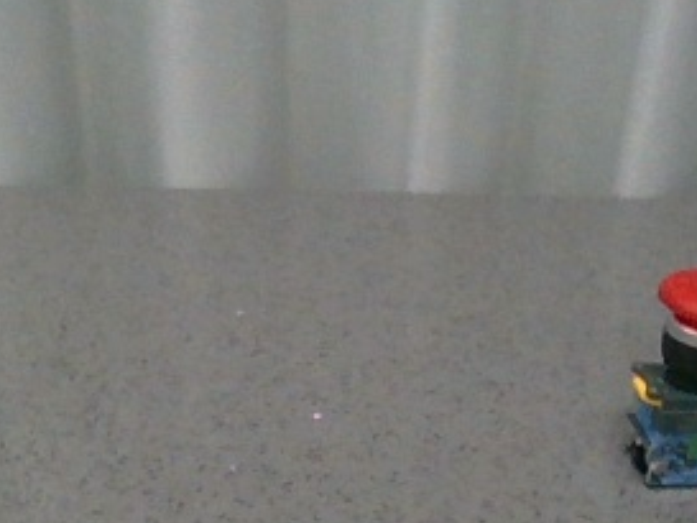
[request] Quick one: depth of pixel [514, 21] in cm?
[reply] 66.5
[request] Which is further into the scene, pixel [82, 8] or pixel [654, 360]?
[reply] pixel [82, 8]
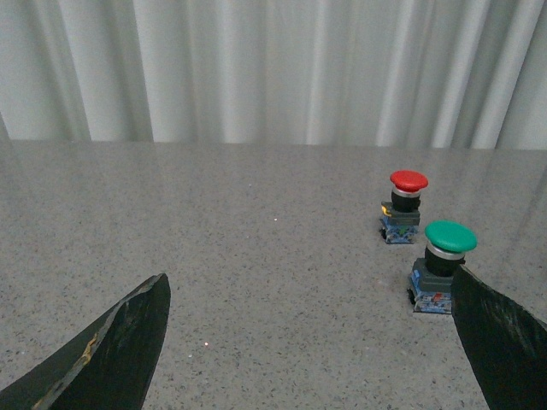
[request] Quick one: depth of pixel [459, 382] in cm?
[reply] 23.6
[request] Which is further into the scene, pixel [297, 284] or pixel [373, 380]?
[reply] pixel [297, 284]
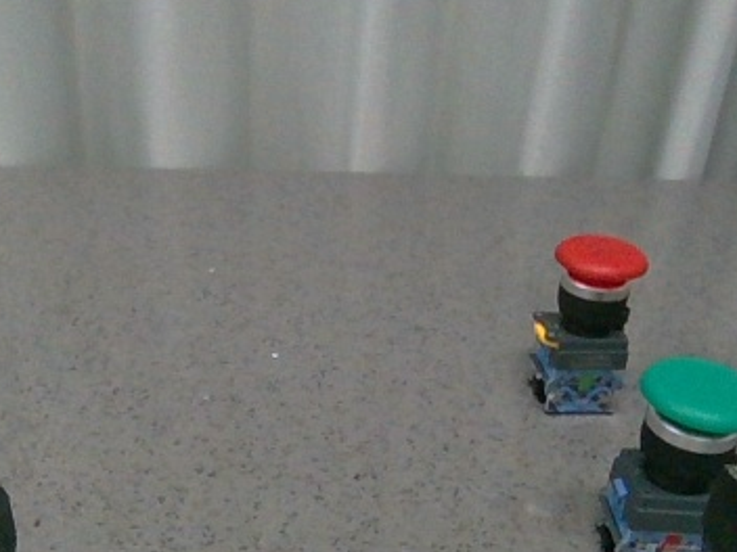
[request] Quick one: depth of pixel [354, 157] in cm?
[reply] 69.3
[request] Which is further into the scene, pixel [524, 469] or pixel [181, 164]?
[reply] pixel [181, 164]
